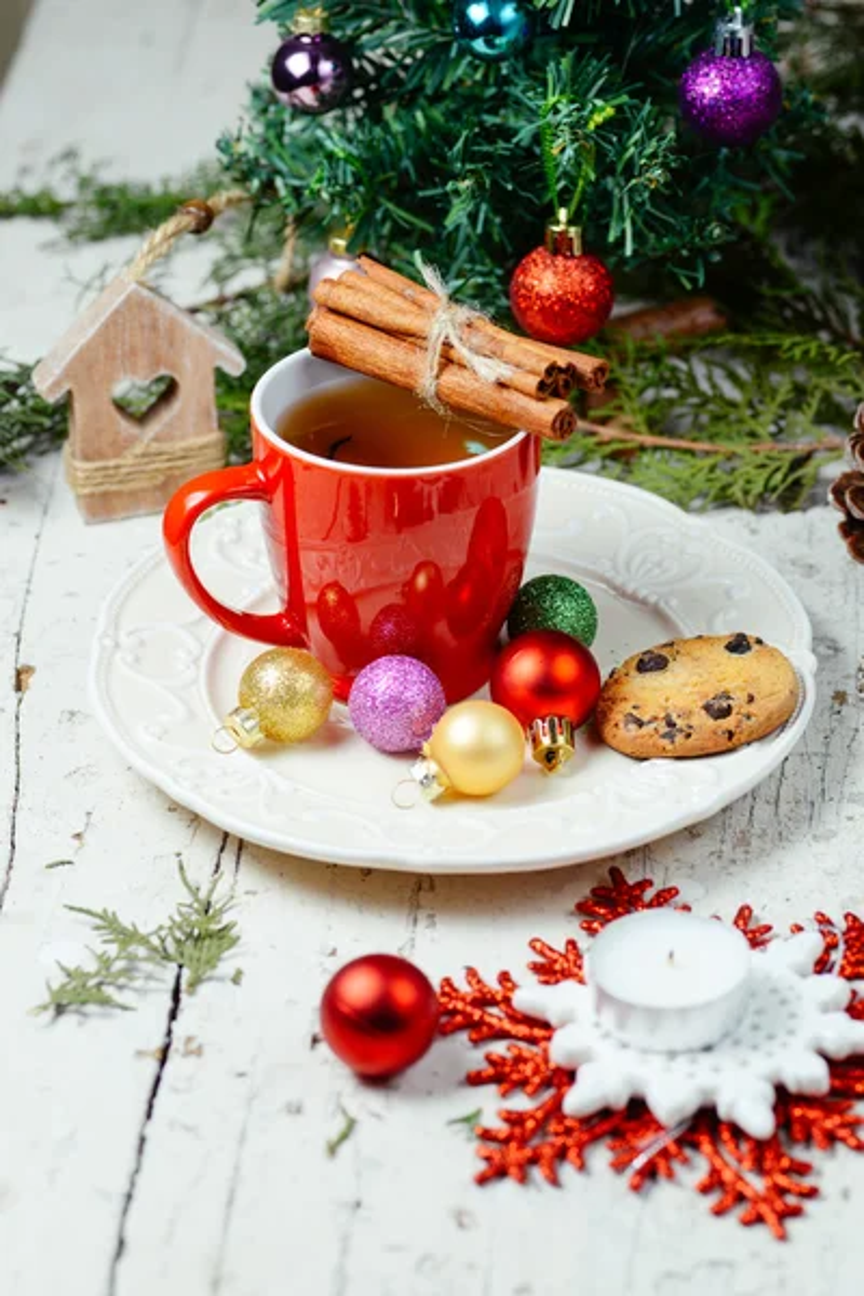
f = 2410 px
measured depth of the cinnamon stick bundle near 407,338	71.9 cm.
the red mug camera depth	69.3 cm.
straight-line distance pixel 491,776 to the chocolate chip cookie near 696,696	6.8 cm.
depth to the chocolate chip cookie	69.7 cm.
